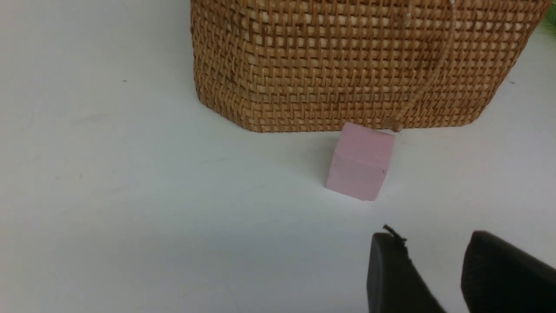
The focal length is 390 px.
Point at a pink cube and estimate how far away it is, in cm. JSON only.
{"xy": [365, 144], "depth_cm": 25.2}
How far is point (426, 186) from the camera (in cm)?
28.0
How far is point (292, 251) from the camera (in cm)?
23.3
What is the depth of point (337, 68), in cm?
26.7
